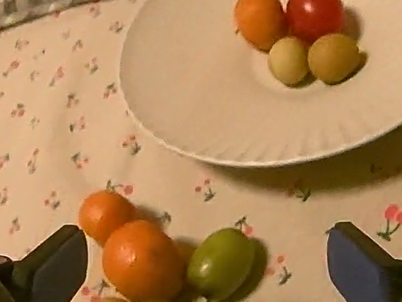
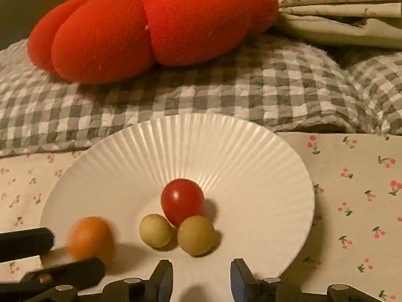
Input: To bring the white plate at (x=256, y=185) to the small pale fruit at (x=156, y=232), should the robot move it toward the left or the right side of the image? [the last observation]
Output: left
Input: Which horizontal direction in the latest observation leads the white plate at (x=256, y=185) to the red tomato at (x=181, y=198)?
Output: left
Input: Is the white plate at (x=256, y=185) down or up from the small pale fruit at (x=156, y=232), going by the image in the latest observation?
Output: up
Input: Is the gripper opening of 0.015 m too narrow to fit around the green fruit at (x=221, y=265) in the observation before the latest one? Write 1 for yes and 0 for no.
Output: 1
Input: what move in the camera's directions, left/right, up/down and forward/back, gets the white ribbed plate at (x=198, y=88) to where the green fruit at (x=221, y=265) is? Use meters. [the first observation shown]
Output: 0.012 m right, then 0.082 m down, then 0.081 m back
